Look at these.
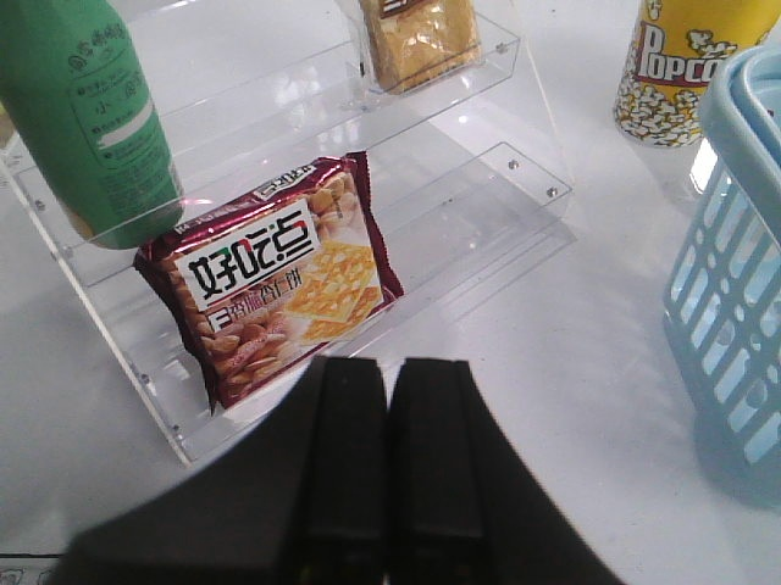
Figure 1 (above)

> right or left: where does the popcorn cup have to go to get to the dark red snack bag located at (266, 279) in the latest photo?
Left.
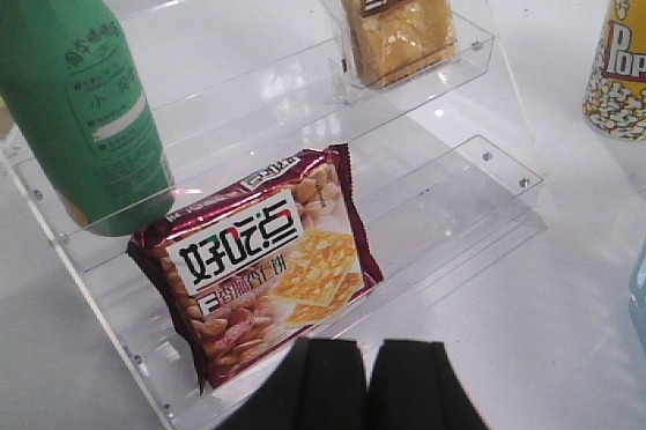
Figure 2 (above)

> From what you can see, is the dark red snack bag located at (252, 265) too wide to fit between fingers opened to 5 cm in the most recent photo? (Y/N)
Y.
